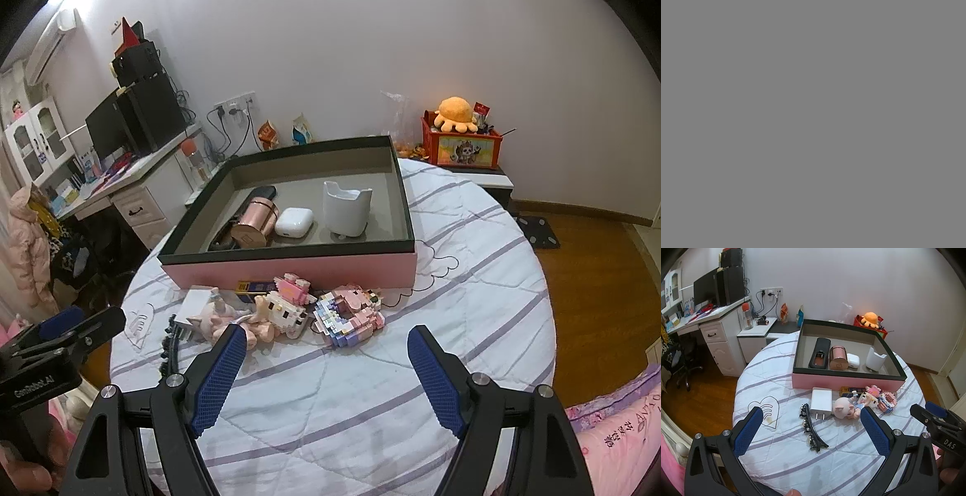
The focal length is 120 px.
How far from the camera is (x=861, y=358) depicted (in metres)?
0.338

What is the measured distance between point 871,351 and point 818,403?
203 mm

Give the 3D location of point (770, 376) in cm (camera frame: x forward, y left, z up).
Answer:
(26.3, 9.2, -0.6)

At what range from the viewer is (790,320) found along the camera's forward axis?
1.186 m

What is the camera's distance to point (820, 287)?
35.68 inches

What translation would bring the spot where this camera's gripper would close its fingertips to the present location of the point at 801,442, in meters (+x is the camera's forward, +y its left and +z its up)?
(0.045, 0.015, -0.082)

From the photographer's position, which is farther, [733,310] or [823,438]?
[733,310]

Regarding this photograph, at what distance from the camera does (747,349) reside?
3.367 feet

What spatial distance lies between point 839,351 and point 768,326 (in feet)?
3.098

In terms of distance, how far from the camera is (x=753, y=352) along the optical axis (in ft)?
3.439

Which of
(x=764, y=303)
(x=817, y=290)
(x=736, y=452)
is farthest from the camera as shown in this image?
(x=764, y=303)

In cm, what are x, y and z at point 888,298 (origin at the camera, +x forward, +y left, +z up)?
(86.5, -83.5, 80.9)

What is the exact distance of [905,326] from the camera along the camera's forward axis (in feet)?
3.481

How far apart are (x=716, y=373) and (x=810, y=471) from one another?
1.532 m

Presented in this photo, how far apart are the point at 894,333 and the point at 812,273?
1.183m

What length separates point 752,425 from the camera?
0.083 m

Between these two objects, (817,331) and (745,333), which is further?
(745,333)

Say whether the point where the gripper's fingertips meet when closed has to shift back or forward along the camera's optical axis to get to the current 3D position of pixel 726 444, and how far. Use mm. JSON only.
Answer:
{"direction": "back", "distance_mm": 80}

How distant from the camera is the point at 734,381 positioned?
1.081m

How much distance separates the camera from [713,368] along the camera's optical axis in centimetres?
116.2

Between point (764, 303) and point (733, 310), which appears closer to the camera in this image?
point (733, 310)

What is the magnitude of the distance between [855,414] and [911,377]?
0.320m

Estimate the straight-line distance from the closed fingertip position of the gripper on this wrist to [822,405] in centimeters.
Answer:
8.3

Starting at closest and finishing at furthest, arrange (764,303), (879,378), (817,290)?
(879,378), (817,290), (764,303)

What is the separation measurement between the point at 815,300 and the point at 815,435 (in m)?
1.175

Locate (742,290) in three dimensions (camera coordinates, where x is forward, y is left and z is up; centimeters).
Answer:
(79.8, 67.5, 82.3)

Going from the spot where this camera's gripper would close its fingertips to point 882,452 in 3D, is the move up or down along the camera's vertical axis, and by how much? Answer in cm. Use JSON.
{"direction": "down", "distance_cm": 2.2}
